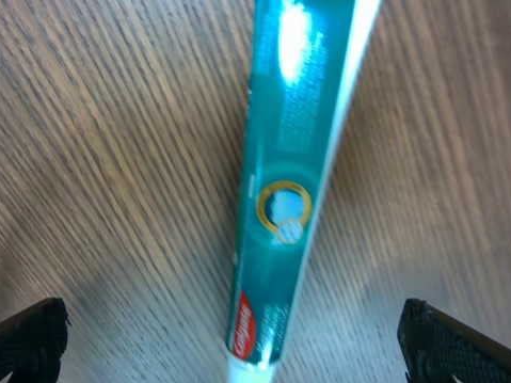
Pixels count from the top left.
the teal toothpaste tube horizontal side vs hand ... right
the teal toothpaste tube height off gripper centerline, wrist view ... up 7.0 centimeters
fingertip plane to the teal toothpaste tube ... 2.0 centimeters
